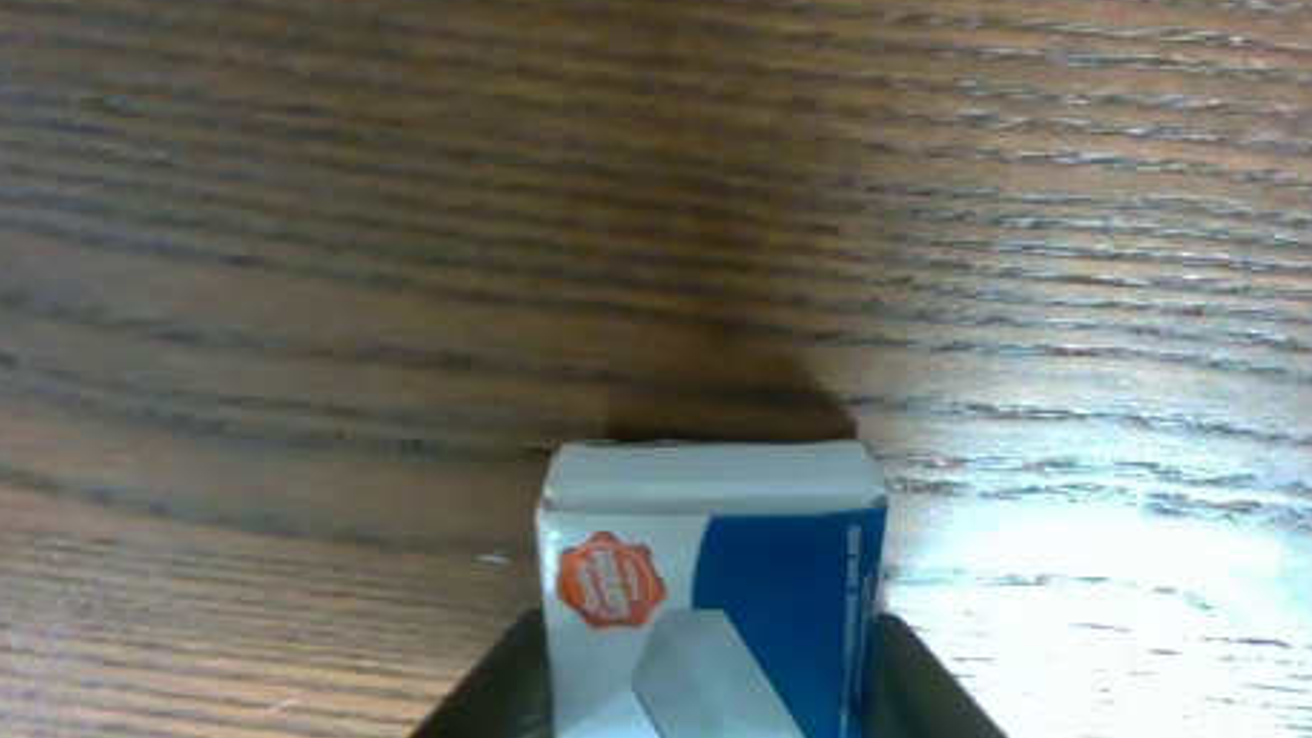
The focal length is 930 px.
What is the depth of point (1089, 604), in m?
0.096
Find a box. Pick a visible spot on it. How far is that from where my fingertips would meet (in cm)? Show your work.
Where the fingertips would meet: at (713, 653), depth ≈ 9.5 cm
Box: at (707, 541), depth ≈ 7.6 cm
Ahead = object depth - fingertip depth = 7.6 - 9.5 = -1.9 cm
Right of the fingertips ≈ 0.0 cm
Down from the fingertips ≈ -1.6 cm
Distance = √(ahead² + right² + down²) = √((-1.9)² + 0.0² + (-1.6)²) = 2.5 cm
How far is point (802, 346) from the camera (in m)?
0.090
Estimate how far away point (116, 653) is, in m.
0.102
